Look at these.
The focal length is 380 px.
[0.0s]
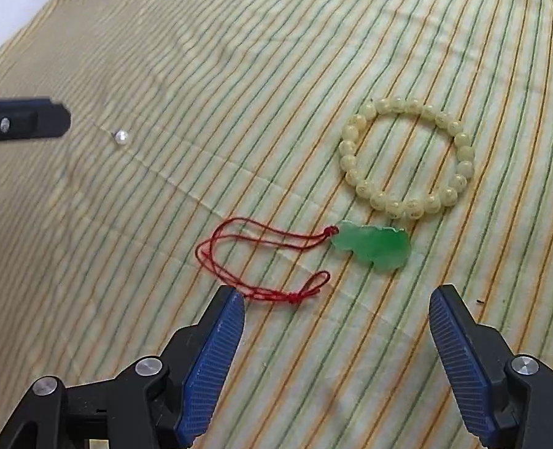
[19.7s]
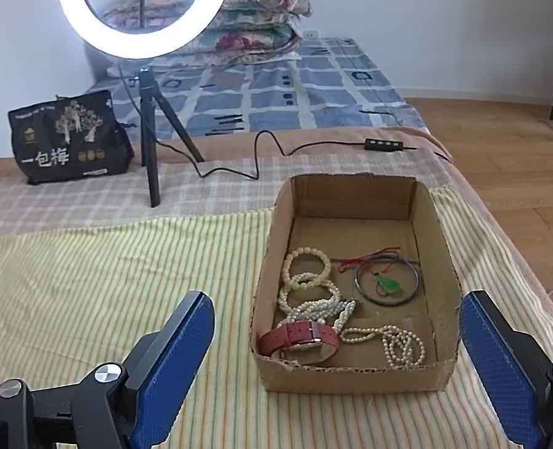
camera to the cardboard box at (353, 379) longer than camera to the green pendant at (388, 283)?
no

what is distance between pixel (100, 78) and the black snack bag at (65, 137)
Measured point to point, pixel (100, 78) and the black snack bag at (65, 137) are 30.5 inches apart.

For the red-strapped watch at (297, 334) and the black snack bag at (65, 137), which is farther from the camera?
Checking the red-strapped watch at (297, 334) against the black snack bag at (65, 137), the farther from the camera turns out to be the black snack bag.

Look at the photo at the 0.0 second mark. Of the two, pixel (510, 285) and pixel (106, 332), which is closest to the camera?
In the comparison between pixel (510, 285) and pixel (106, 332), the closer to the camera is pixel (510, 285).

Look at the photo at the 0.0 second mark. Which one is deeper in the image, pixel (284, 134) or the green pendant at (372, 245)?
Out of the green pendant at (372, 245) and pixel (284, 134), the one further from the camera is pixel (284, 134).

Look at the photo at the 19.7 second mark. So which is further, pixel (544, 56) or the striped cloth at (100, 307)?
Of pixel (544, 56) and the striped cloth at (100, 307), the one with the larger depth is pixel (544, 56).

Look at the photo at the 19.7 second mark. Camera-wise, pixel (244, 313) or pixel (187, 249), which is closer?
Between pixel (244, 313) and pixel (187, 249), the one closer to the camera is pixel (244, 313).

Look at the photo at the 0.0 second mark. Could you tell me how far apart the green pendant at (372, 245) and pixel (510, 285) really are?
As the crow flies, the green pendant at (372, 245) to pixel (510, 285) is 2.2 inches.

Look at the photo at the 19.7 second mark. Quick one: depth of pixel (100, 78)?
Measured from the camera, pixel (100, 78) is 47.5 inches away.

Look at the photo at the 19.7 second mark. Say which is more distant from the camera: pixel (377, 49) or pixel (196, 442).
Comparing how far pixel (377, 49) and pixel (196, 442) are from the camera, the farther is pixel (377, 49).

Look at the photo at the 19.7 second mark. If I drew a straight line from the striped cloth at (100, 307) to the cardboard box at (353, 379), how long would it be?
The striped cloth at (100, 307) and the cardboard box at (353, 379) sit about 11.4 inches from each other.

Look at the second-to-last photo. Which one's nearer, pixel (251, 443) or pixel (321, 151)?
Pixel (251, 443) and pixel (321, 151) differ in depth, and the closer of them is pixel (251, 443).

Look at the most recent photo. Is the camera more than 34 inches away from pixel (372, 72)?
yes

